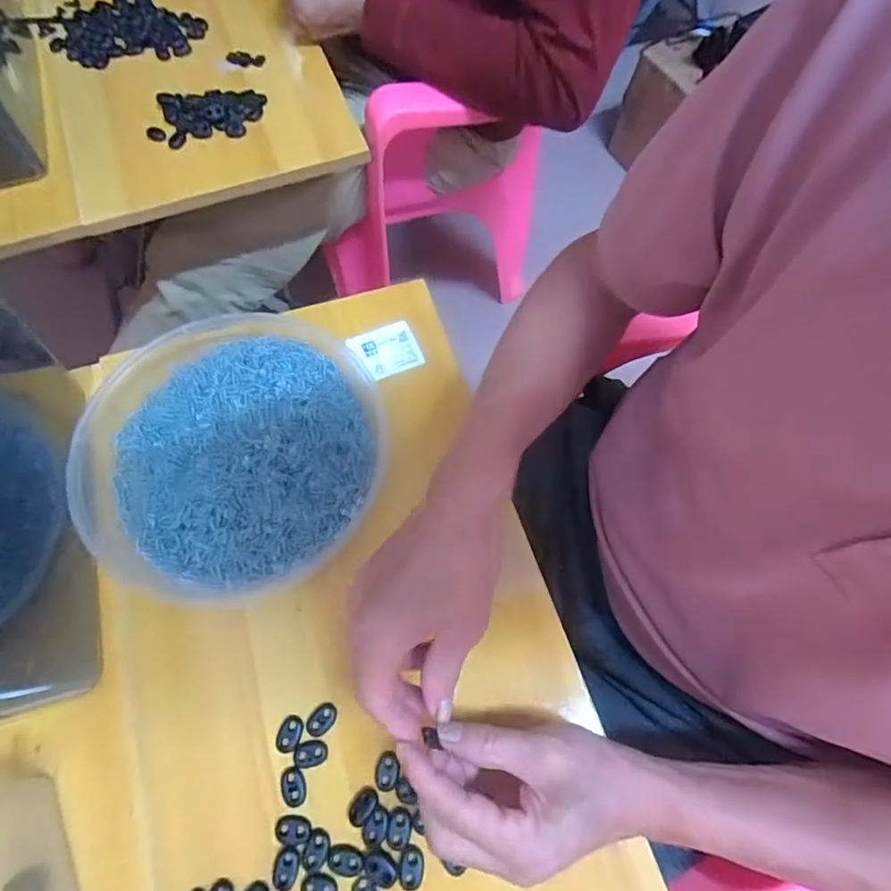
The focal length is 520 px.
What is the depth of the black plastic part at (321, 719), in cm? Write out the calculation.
Opposite edges: (334, 705), (308, 734)
Real size ≈ 2.6 cm
Size in the image = √((334 - 308)² + (734 - 705)²) = 39 px
Distance = focal length · real size / size in the image = 520 · 2.6 / 39 = 34.7 cm
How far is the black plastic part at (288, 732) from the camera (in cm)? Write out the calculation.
Opposite edges: (297, 715), (281, 753)
Real size ≈ 2.7 cm
Size in the image = √((297 - 281)² + (753 - 715)²) = 41 px
Distance = focal length · real size / size in the image = 520 · 2.7 / 41 = 34.2 cm
